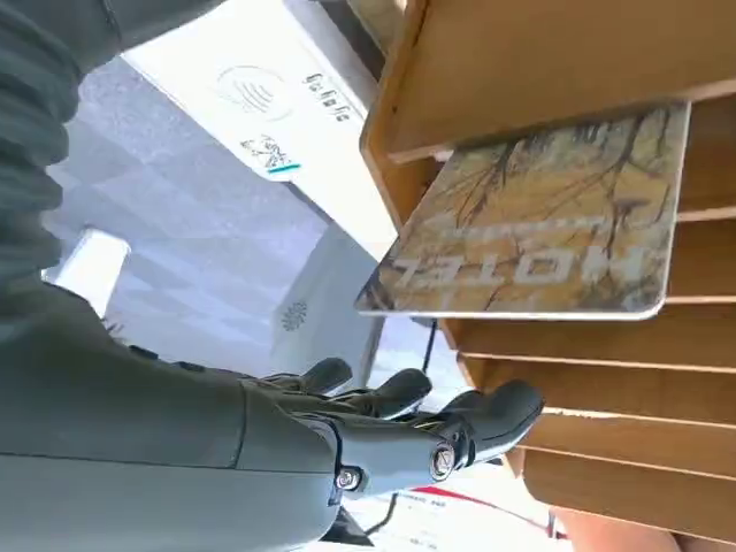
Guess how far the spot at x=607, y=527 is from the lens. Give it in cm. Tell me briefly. Estimated at 51.6 cm.
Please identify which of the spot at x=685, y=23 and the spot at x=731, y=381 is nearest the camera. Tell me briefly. The spot at x=685, y=23 is the nearer one.
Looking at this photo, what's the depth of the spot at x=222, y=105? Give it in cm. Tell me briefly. Roughly 19.9 cm from the viewpoint.
